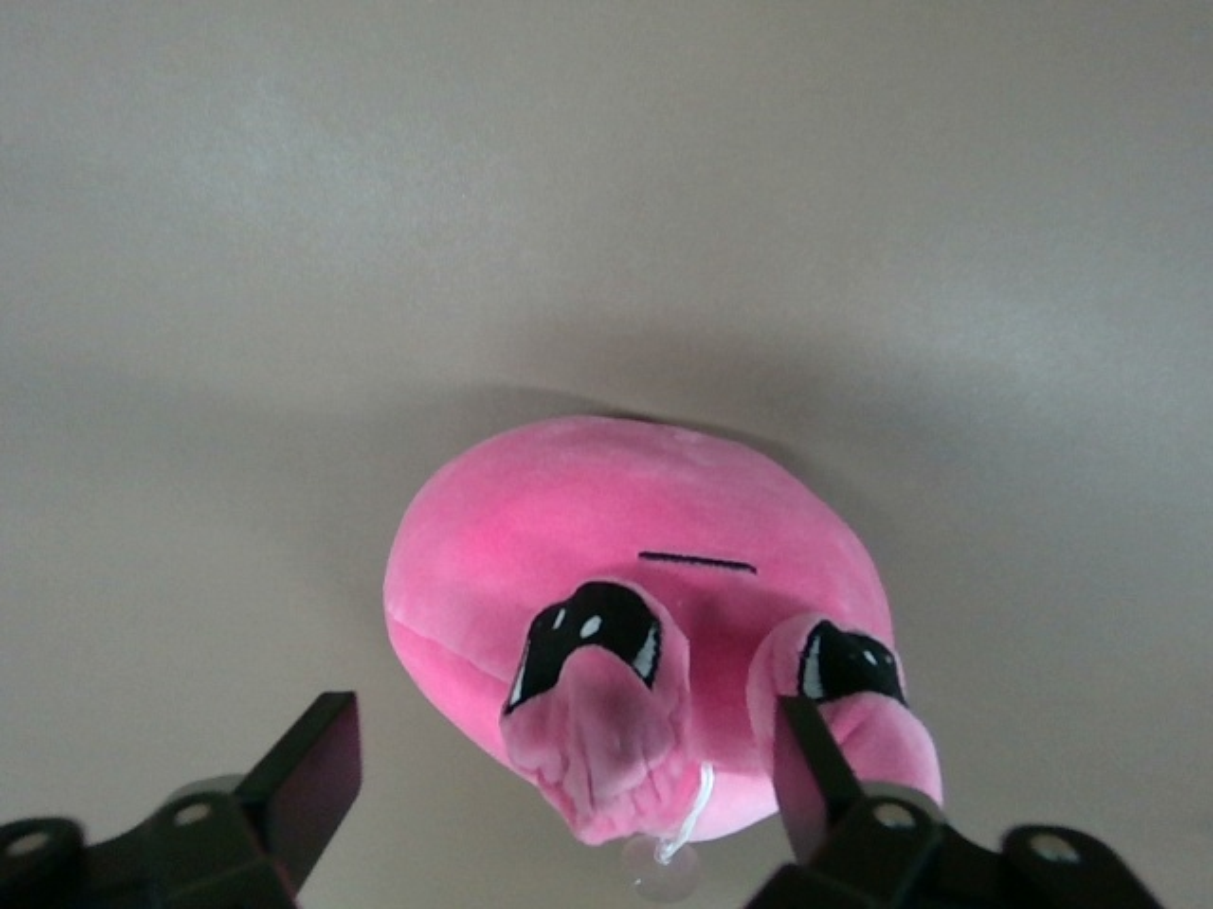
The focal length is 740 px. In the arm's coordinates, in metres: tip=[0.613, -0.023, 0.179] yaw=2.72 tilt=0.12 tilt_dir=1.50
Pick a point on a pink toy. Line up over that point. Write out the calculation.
Pink toy: pixel (609, 588)
Spot straight below the gripper: (567, 719)
Error right in the image ≈ 0.011 m
Error up in the image ≈ 0.022 m
Image right, in the arm's axes = (cos(yaw), sin(yaw)) = (cos(2.72), sin(2.72)) = (-0.912, 0.409)
Image up, in the arm's axes = (-sin(yaw), cos(yaw)) = (-0.409, -0.912)
Move = error right * image right + error up * image up = 0.011 * (-0.912, 0.409) + 0.022 * (-0.409, -0.912) = (-0.019, -0.016) m
Target = tip + move = (0.613, -0.023) + (-0.019, -0.016) = (0.594, -0.039) m
Distance to move = sqrt((-0.019)^2 + (-0.016)^2) = 0.025 m
Lined up before moving (within 0.02 m)? 0.025 >= 0.02, so no
